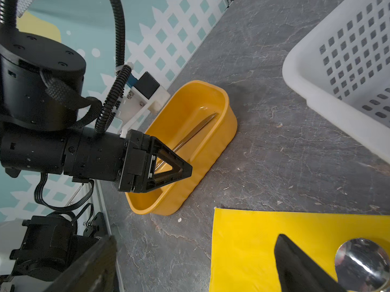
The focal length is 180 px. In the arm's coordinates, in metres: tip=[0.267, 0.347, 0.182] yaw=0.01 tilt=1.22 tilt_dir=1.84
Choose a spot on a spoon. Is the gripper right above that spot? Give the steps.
Spoon: pixel (362, 262)
Going straight down, the gripper lands at: (278, 274)
Offset right in the image ≈ 0.077 m
Offset up in the image ≈ 0.003 m
Image right, in the arm's axes = (cos(yaw), sin(yaw)) = (cos(0.01), sin(0.01)) = (1.000, 0.010)
Image up, in the arm's axes = (-sin(yaw), cos(yaw)) = (-0.010, 1.000)
Move = offset right * image right + offset up * image up = 0.077 * (1.000, 0.010) + 0.003 * (-0.010, 1.000) = (0.077, 0.004) m
Target = tip + move = (0.267, 0.347) + (0.077, 0.004) = (0.344, 0.351) m
Distance to move = sqrt(0.077^2 + 0.004^2) = 0.077 m
Lined up (within 0.02 m)? 0.077 >= 0.02, so no
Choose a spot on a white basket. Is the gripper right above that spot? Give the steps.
White basket: pixel (359, 102)
Going straight down, the gripper lands at: (278, 274)
Offset right in the image ≈ 0.148 m
Offset up in the image ≈ 0.157 m
Image right, in the arm's axes = (cos(yaw), sin(yaw)) = (cos(0.01), sin(0.01)) = (1.000, 0.010)
Image up, in the arm's axes = (-sin(yaw), cos(yaw)) = (-0.010, 1.000)
Move = offset right * image right + offset up * image up = 0.148 * (1.000, 0.010) + 0.157 * (-0.010, 1.000) = (0.146, 0.158) m
Target = tip + move = (0.267, 0.347) + (0.146, 0.158) = (0.413, 0.505) m
Distance to move = sqrt(0.146^2 + 0.158^2) = 0.215 m
Lined up (within 0.02 m)? 0.215 >= 0.02, so no
